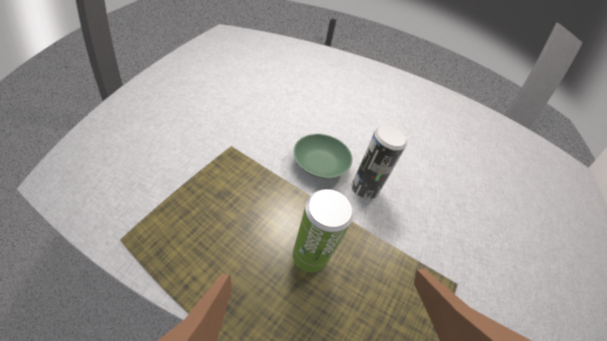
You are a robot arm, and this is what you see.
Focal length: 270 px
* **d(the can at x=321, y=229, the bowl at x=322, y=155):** 27 cm
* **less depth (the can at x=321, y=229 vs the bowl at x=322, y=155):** the can
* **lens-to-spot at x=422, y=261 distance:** 39 cm
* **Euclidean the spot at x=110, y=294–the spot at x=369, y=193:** 117 cm
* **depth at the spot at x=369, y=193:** 44 cm
